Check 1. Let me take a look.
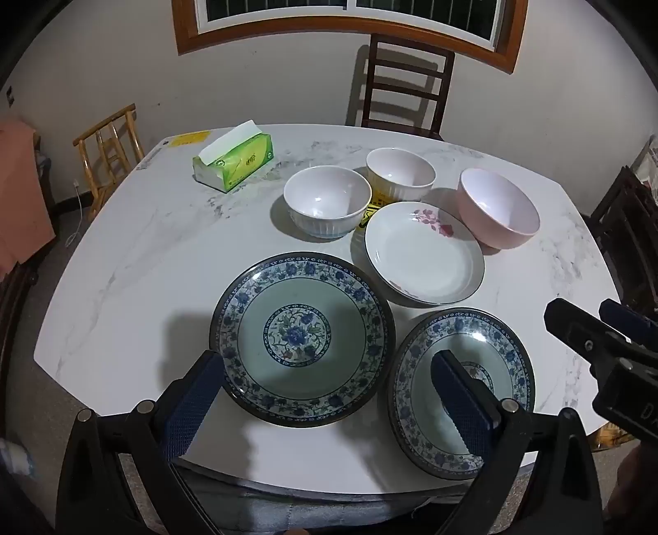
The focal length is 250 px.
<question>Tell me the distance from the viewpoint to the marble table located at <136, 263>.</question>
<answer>It's 32.4 centimeters away.</answer>
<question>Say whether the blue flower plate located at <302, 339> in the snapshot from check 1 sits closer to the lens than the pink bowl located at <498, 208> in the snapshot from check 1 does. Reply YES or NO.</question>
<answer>YES</answer>
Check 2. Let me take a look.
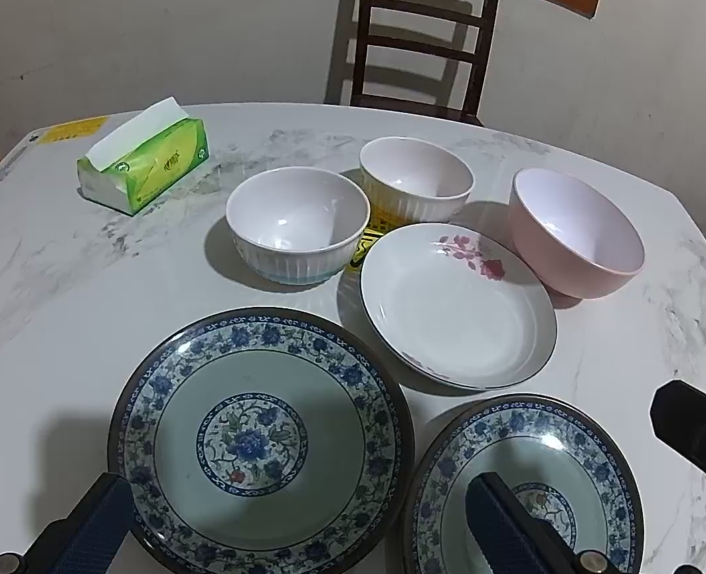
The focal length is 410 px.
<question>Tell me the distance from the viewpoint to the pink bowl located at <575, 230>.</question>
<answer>Roughly 41.3 centimeters from the viewpoint.</answer>
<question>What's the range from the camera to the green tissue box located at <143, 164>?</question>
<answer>Depth: 38.0 centimeters.</answer>
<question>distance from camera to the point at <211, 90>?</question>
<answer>Roughly 107.1 centimeters.</answer>
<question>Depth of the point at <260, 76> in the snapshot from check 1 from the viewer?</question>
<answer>Roughly 82.9 centimeters.</answer>
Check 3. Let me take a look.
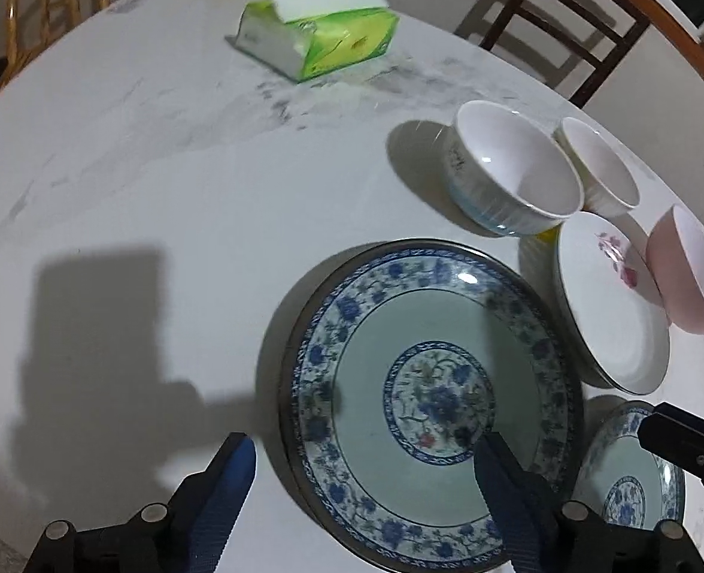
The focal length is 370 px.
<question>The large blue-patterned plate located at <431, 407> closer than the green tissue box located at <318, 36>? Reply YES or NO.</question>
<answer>YES</answer>
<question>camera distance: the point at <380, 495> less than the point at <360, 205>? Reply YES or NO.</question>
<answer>YES</answer>
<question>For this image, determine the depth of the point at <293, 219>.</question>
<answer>I'd say 23.4 centimeters.</answer>
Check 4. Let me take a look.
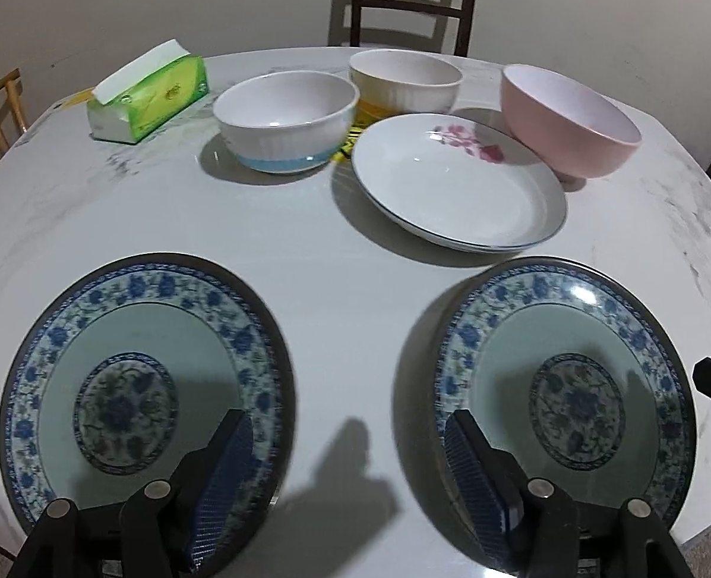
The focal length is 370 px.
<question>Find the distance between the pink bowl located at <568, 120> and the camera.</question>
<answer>Its depth is about 23.3 centimeters.</answer>
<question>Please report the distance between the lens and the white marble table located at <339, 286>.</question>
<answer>Around 22.6 centimeters.</answer>
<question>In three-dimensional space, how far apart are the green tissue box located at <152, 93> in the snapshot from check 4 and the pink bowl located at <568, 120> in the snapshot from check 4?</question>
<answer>That's roughly 40.8 centimeters.</answer>
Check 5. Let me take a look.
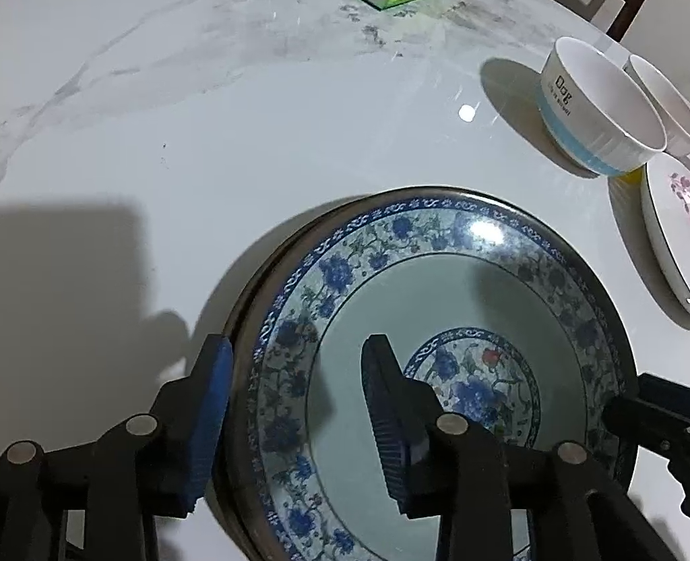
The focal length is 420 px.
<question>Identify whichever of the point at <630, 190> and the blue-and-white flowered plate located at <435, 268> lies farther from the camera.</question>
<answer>The point at <630, 190>, by depth.</answer>
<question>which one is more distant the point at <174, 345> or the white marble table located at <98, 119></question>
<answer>The white marble table located at <98, 119> is further away.</answer>
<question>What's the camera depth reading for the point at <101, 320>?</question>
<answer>That's 15.2 centimeters.</answer>
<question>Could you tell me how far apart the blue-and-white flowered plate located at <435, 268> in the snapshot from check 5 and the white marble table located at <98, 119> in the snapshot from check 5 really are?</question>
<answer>Approximately 19.6 centimeters.</answer>
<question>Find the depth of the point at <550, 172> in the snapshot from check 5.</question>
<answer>26.4 centimeters or so.</answer>
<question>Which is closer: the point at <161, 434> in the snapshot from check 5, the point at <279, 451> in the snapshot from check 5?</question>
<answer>That would be the point at <161, 434> in the snapshot from check 5.</answer>
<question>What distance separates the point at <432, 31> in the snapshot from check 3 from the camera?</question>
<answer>Maybe 44.6 centimeters.</answer>
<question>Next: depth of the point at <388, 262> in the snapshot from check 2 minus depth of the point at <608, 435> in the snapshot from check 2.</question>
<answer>9.4 centimeters, approximately.</answer>
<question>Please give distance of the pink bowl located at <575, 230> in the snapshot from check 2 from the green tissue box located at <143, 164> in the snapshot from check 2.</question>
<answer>Roughly 47.1 centimeters in a straight line.</answer>
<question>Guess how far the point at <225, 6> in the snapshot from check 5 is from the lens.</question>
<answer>Maybe 25.4 centimeters.</answer>
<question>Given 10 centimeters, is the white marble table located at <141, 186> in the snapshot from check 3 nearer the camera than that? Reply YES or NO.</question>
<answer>NO</answer>
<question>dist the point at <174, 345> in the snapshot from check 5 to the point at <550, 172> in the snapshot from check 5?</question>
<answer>They're about 26.2 centimeters apart.</answer>
